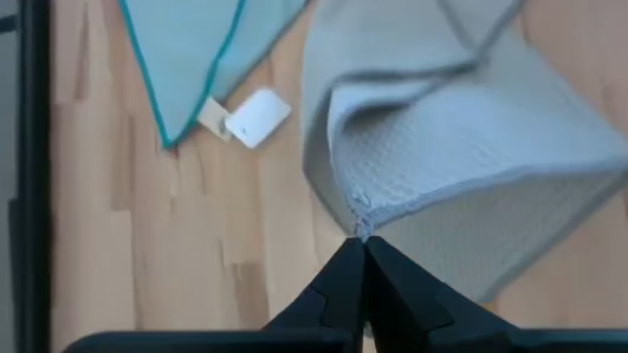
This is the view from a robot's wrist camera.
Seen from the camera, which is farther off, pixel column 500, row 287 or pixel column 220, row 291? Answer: pixel column 220, row 291
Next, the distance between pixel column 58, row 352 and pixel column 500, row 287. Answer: about 39.7 centimetres
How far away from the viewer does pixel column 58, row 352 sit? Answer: about 36.2 centimetres
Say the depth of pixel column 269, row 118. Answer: about 32.8 centimetres
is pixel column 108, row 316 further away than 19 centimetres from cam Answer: yes
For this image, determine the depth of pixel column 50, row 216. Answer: about 38.5 centimetres
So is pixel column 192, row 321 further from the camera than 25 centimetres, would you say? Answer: yes
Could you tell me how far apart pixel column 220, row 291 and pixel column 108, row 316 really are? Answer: about 11.8 centimetres
